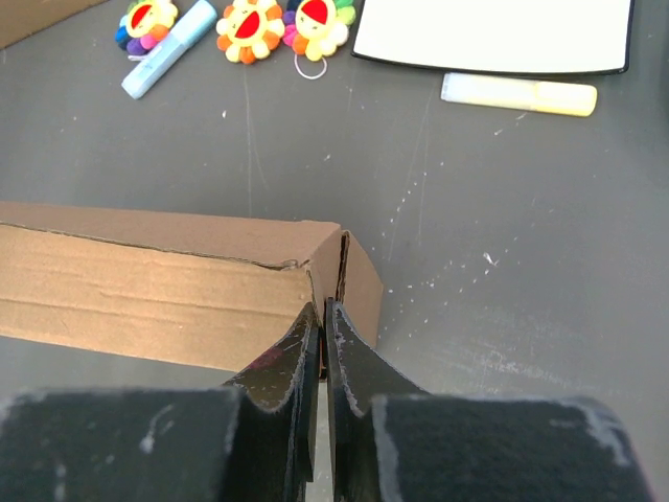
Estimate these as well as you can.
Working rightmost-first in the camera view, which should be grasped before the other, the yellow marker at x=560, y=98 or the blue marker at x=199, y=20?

the yellow marker

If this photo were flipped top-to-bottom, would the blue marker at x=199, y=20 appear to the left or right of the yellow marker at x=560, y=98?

left

